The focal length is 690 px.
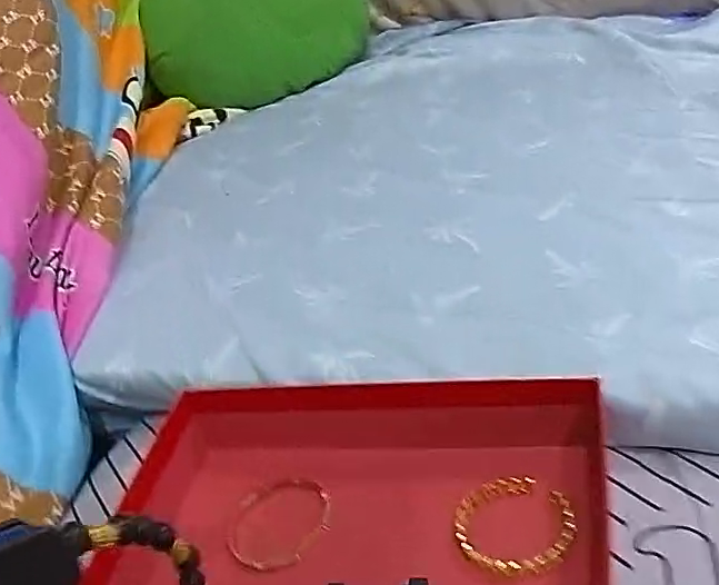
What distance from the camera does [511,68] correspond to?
848 millimetres

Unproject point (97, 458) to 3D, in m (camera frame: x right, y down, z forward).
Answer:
(-0.187, 0.111, 0.453)

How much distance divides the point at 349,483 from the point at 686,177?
1.229 ft

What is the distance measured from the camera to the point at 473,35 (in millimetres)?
967

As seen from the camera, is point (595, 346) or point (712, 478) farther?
point (595, 346)

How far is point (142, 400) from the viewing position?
0.457m

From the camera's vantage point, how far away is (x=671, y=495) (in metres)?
0.313

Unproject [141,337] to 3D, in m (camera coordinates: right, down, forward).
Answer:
(-0.156, 0.028, 0.479)

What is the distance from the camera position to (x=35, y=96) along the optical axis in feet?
1.872

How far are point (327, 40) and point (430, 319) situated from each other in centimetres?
66.2

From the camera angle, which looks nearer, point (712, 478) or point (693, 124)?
point (712, 478)

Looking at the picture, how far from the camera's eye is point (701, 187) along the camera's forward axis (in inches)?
19.77

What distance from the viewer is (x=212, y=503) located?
37.9 centimetres

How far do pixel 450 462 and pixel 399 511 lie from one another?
41 millimetres

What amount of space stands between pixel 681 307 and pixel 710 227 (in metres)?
0.107

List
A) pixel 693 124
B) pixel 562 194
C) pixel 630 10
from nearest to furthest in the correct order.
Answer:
pixel 562 194 → pixel 693 124 → pixel 630 10

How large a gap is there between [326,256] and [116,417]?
19.5 centimetres

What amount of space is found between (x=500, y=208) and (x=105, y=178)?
1.186 feet

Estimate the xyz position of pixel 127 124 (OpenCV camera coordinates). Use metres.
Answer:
(-0.244, -0.187, 0.695)

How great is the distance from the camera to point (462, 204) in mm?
542

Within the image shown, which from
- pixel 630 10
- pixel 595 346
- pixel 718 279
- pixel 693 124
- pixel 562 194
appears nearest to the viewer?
pixel 595 346

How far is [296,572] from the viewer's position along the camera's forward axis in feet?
1.070
